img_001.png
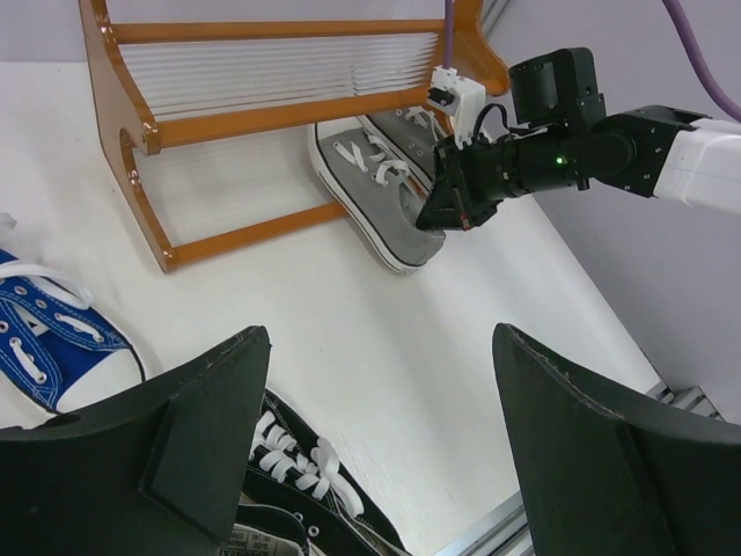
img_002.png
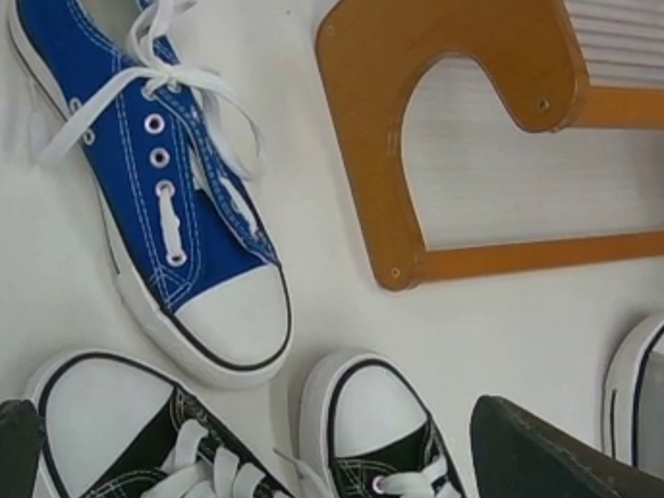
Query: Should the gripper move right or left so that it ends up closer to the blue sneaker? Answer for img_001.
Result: Left.
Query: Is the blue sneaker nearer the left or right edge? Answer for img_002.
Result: Left.
